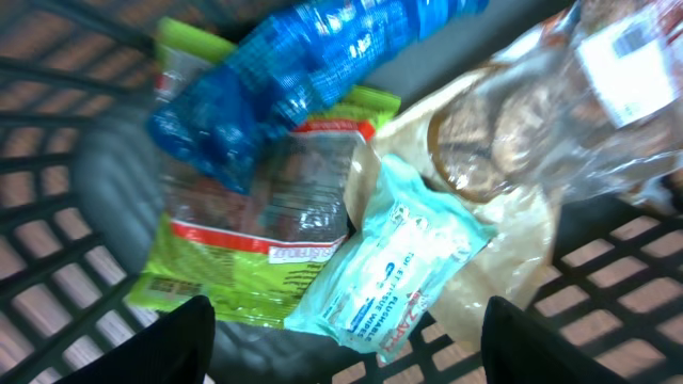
Tell me which way, left or right, the TCP should go for the barcode at [636, 37].
Right.
How much more forward travel do the fingers need to be level with the barcode at [636, 37]? In cm, please.
12.4 cm.
Up or down in my own frame, to aim at the barcode at [636, 37]?
Up.
